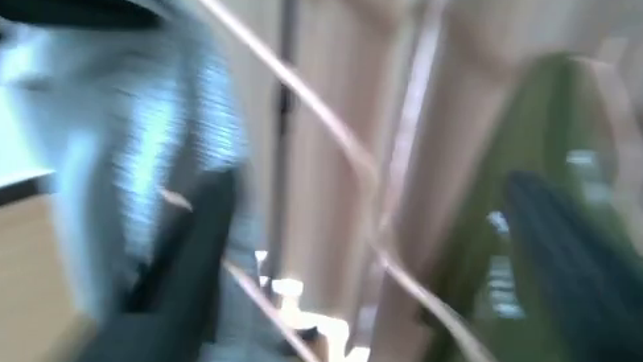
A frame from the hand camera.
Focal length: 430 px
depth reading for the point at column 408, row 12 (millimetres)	568
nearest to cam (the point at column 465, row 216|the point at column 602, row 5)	point at column 602, row 5
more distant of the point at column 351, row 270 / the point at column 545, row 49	point at column 351, row 270
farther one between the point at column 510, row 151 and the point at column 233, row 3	point at column 233, row 3
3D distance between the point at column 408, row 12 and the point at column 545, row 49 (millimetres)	182
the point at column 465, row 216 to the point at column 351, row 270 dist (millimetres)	346
